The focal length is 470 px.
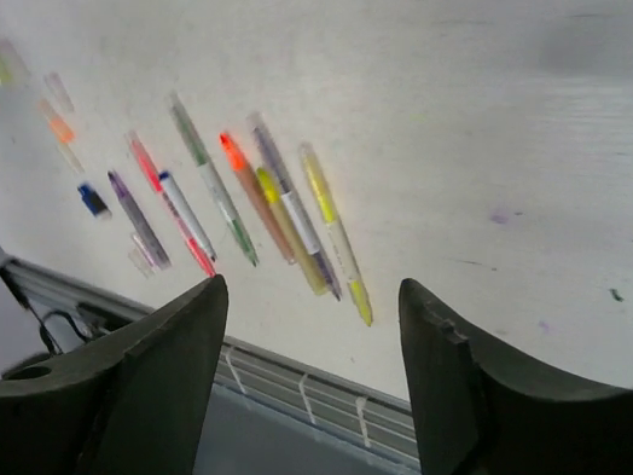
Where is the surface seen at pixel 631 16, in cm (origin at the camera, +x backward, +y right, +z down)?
(-17.2, 11.8, -8.3)

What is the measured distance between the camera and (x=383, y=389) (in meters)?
0.399

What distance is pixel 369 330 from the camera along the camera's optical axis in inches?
14.36

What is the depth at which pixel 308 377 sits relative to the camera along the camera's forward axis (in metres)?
0.462

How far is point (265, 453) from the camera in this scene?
2.103ft

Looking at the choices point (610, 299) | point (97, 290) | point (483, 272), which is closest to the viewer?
point (610, 299)

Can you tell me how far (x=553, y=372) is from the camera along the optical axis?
0.079 m

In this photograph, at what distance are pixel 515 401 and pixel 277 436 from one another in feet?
1.871

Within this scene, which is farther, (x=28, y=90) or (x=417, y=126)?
(x=28, y=90)

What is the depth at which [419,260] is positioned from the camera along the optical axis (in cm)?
29.7

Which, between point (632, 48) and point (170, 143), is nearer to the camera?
point (632, 48)

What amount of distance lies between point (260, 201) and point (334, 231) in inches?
2.30

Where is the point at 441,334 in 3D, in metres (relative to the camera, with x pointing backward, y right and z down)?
(-0.099, 0.026, 0.020)

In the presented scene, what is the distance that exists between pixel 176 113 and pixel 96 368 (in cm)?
29.2

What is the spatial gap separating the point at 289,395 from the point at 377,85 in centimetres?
36.4

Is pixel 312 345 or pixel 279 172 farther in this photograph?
pixel 312 345

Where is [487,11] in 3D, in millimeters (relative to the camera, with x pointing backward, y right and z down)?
(-198, 73, -97)

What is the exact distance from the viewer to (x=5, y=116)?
1.635ft

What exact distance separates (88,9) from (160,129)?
0.307ft

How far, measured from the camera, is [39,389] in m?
0.064

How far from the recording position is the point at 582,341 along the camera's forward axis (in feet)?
0.863

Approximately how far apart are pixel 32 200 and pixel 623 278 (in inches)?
24.35

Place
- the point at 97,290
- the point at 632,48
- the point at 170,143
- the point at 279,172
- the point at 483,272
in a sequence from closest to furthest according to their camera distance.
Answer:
the point at 632,48 < the point at 483,272 < the point at 279,172 < the point at 170,143 < the point at 97,290
